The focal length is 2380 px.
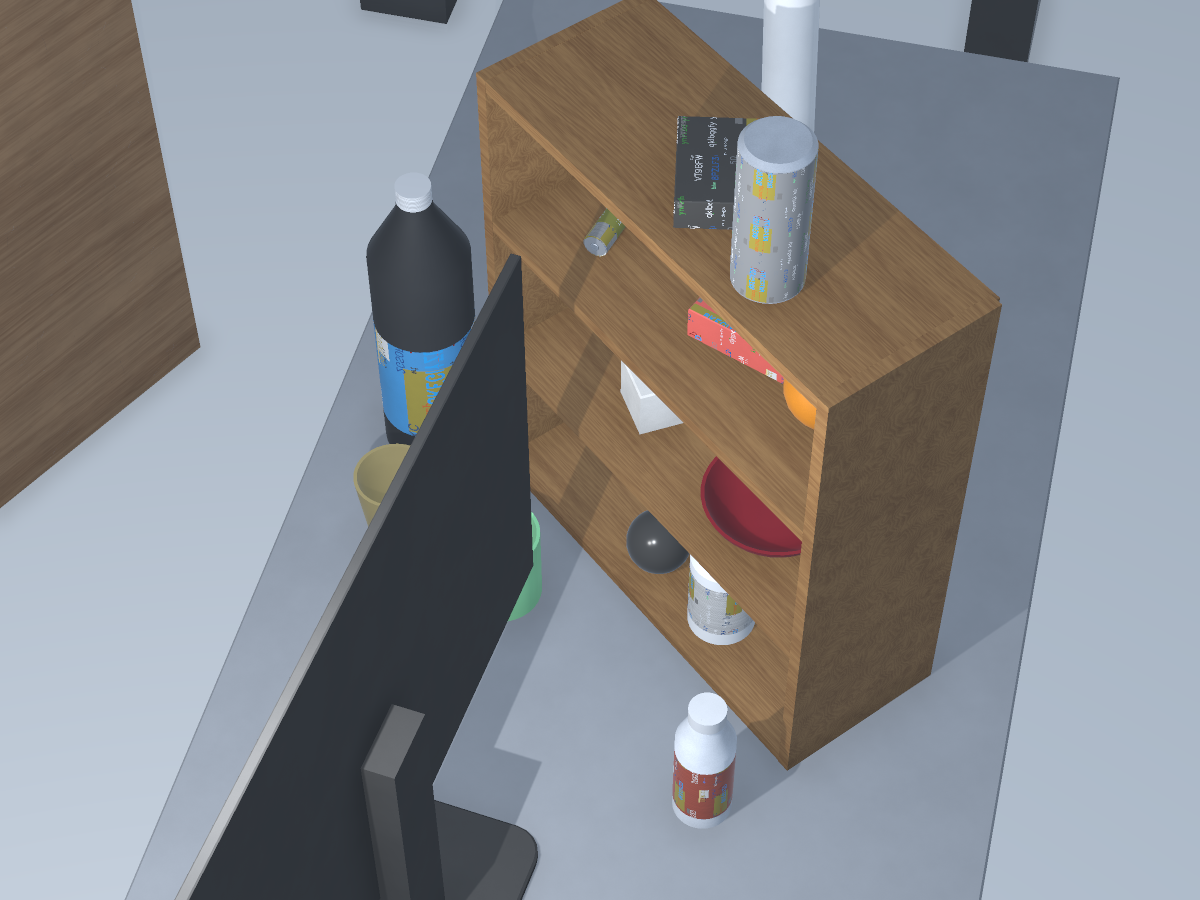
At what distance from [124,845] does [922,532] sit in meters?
1.38

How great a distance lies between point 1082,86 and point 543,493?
77.2 centimetres

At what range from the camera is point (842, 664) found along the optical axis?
1.88 m

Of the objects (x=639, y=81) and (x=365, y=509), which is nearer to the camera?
(x=639, y=81)

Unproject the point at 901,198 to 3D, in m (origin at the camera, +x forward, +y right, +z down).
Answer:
(2.358, 0.299, -0.250)

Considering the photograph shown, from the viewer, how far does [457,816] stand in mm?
1907

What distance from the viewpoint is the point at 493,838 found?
189.5 cm

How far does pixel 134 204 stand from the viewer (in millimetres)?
3057

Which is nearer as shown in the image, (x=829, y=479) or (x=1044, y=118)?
(x=829, y=479)

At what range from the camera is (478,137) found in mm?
2413

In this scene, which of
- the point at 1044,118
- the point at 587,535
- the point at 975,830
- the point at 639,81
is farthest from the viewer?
the point at 1044,118

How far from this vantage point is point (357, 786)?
5.357ft

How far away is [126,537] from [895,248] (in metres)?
1.70

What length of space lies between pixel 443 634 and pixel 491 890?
9.60 inches

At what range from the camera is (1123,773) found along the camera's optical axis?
9.536 feet

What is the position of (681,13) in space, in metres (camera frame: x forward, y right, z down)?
(2.532, 0.087, -0.465)

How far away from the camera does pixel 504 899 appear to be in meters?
1.86
